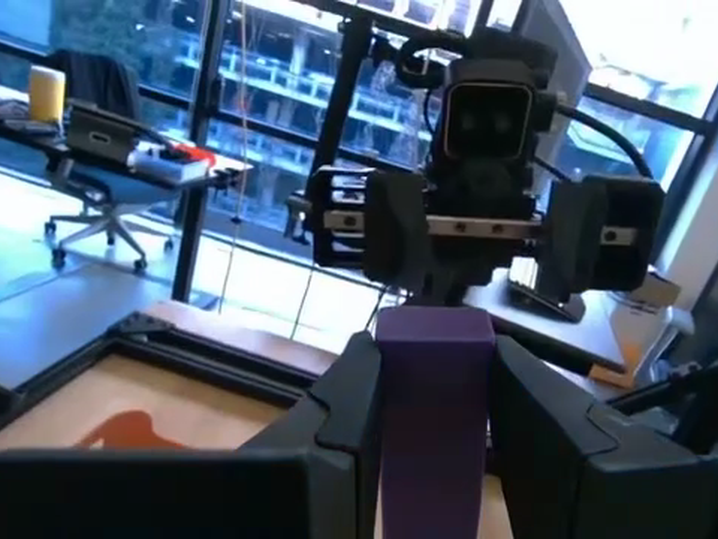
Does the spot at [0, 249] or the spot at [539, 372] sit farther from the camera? Probably the spot at [0, 249].
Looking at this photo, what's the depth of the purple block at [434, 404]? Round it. 0.1 metres.
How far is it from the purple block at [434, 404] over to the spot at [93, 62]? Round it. Approximately 3.3 metres.
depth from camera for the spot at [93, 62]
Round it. That's 2.8 metres.
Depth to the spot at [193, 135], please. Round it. It's about 3.4 metres away.
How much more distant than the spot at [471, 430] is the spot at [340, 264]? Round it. Just about 0.2 metres.
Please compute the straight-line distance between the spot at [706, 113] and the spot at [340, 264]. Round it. Roughly 3.6 metres.
